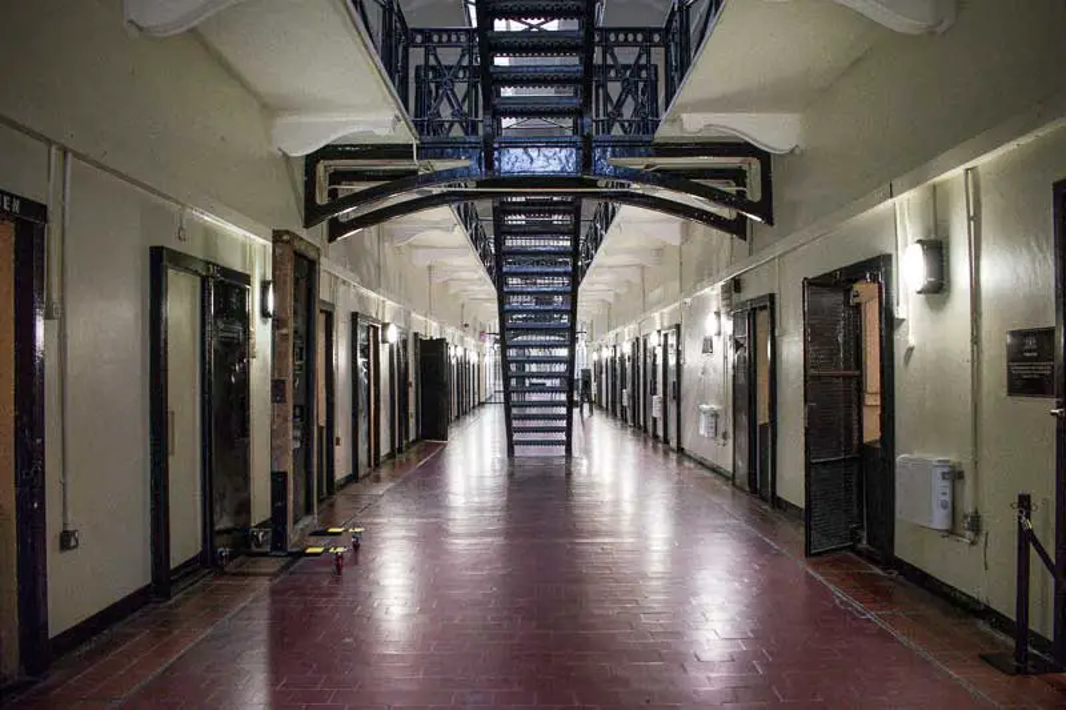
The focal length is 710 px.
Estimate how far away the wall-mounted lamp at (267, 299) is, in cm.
592.2
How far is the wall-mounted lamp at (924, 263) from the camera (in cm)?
413.3
